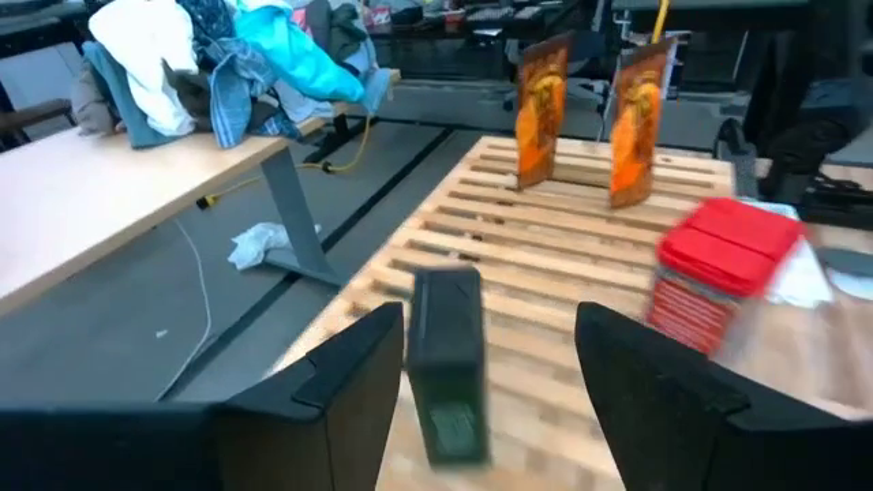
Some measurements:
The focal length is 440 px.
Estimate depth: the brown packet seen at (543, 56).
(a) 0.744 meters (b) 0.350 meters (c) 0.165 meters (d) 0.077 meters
b

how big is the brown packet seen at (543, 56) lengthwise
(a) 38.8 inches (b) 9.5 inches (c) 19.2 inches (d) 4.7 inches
d

